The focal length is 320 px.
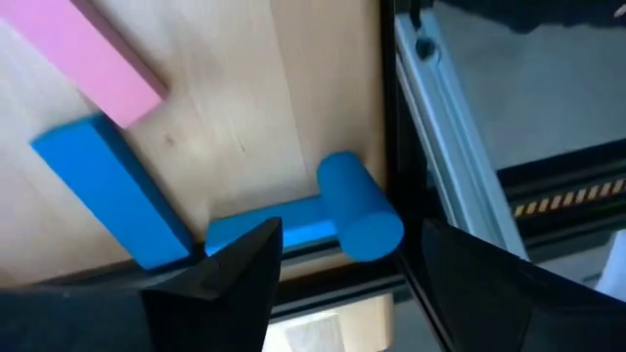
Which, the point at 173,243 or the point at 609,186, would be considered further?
the point at 609,186

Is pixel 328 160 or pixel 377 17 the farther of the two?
pixel 328 160

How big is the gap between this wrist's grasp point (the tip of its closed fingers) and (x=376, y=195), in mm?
53

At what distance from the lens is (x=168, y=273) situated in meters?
0.191

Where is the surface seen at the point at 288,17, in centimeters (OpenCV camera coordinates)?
(-1.3, -7.6, 14.8)

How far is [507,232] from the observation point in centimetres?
12.4

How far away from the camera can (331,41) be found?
0.158 metres

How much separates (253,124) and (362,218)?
0.254ft

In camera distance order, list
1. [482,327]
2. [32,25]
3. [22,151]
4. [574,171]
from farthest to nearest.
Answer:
[574,171] > [22,151] > [32,25] > [482,327]

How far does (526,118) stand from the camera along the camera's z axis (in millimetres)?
204

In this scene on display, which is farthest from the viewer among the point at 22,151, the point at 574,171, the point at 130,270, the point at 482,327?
the point at 574,171

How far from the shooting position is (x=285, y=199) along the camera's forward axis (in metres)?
0.203

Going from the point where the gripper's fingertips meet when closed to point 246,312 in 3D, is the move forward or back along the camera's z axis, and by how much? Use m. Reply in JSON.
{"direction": "back", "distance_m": 0.039}

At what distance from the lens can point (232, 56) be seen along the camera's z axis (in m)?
0.152

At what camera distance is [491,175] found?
127 mm

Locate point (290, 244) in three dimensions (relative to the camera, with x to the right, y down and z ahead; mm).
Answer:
(-15, 40, 192)

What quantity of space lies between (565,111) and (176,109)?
0.240 m

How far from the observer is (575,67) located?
18.8cm

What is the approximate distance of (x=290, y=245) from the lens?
20.0 centimetres

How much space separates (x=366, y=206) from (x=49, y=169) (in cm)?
16.2

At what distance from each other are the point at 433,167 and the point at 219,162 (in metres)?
0.114

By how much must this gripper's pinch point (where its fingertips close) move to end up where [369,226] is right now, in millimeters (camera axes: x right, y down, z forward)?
(15, 3, 38)

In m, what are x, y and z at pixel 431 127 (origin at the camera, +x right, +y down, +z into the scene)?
(0.049, -0.022, 0.134)

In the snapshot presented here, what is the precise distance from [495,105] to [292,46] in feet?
0.420

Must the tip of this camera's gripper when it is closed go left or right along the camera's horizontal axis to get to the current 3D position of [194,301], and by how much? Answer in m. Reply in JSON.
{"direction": "left", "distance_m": 0.028}

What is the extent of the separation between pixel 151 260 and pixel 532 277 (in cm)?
19.0

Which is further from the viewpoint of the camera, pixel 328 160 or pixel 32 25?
pixel 328 160
